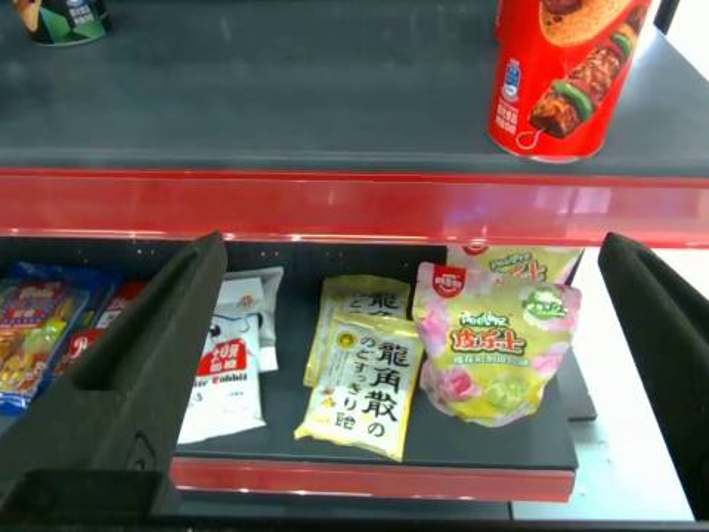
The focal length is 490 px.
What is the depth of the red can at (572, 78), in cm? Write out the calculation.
Physical span ≈ 6.2 cm
Opposite edges: (496, 72), (622, 82)
Span in the image = √((622 - 496)² + (82 - 72)²) = 126 px
Depth = focal length · physical span / span in the image = 490 · 6.2 / 126 = 24.1 cm
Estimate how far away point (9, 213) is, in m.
0.271
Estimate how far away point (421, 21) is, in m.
0.428
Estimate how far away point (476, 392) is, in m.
0.580
